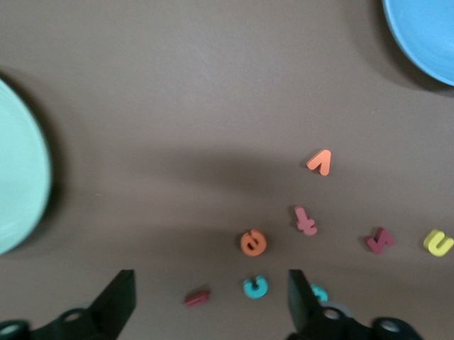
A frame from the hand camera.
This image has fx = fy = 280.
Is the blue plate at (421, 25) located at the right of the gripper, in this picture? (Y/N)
Y

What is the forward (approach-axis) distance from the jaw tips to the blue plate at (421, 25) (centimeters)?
It's 9.4 cm.

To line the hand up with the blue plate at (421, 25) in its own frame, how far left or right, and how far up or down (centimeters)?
It's 18.1 cm to the right and 18.6 cm up in the gripper's frame.

